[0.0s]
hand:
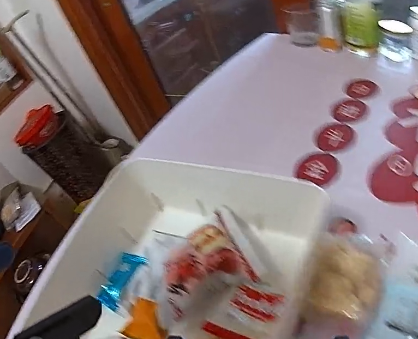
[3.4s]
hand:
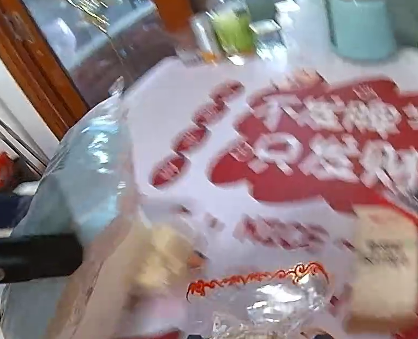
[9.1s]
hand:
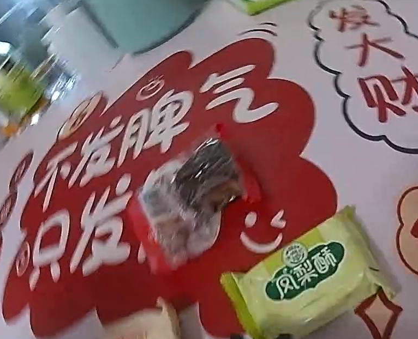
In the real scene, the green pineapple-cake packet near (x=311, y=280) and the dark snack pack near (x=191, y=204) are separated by 9.4 centimetres, point to point.
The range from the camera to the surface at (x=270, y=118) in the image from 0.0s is 51.3 centimetres.
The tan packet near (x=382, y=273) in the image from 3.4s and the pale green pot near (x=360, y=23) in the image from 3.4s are 43.5 centimetres apart.
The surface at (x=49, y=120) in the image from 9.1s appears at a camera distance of 48.2 centimetres.
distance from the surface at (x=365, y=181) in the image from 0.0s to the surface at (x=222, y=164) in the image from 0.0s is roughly 19.5 centimetres
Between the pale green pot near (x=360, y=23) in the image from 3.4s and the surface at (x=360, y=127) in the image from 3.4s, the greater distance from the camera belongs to the pale green pot near (x=360, y=23) in the image from 3.4s.
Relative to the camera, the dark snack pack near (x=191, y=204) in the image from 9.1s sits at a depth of 19.7 centimetres.
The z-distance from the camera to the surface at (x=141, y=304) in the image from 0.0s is 32.6 centimetres.
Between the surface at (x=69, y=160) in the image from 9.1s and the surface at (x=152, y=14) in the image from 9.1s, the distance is 20.1 centimetres.
